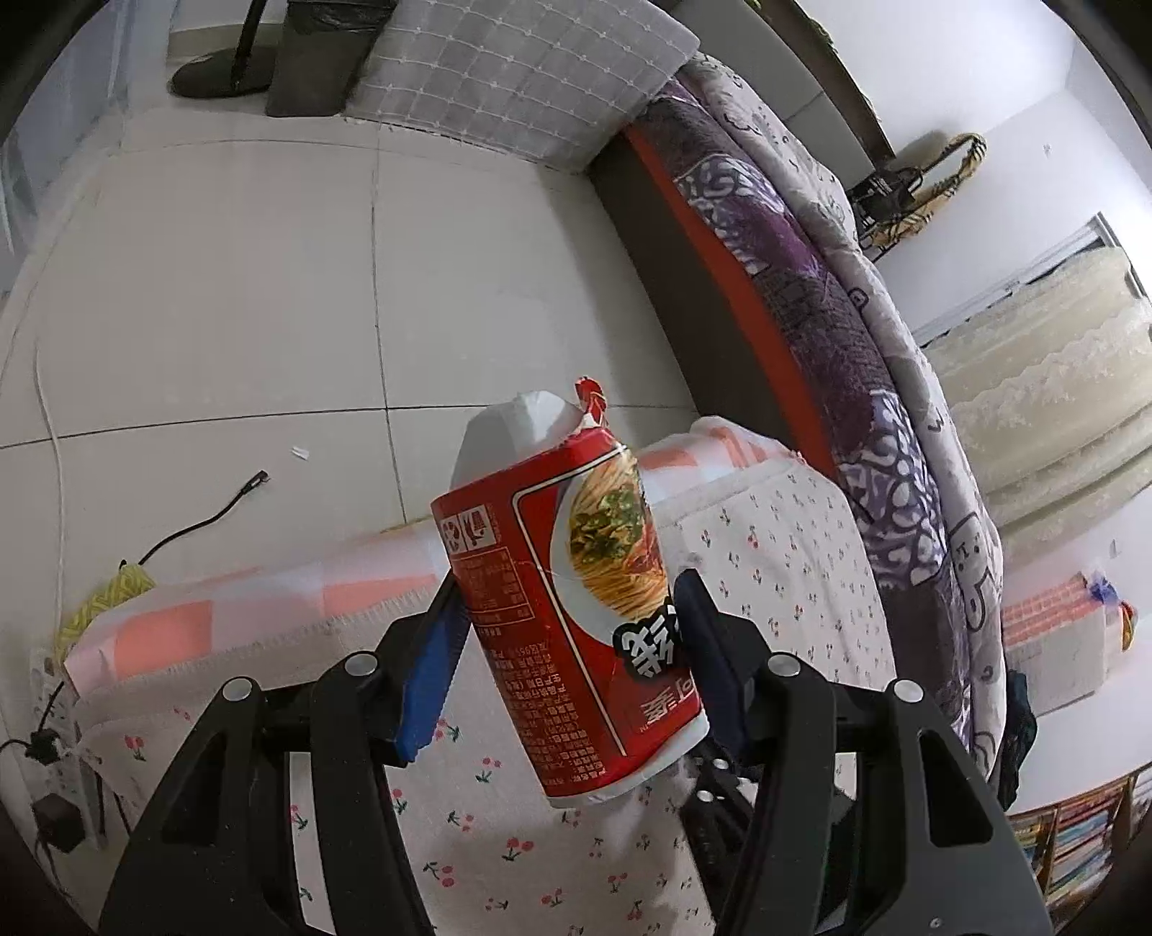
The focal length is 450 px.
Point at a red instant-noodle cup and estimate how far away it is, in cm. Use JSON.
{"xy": [577, 598], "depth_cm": 9.0}
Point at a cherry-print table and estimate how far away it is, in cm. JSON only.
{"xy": [778, 548], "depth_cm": 37.0}
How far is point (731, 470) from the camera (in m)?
0.388
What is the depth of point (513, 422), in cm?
10.1
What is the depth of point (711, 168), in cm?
72.5
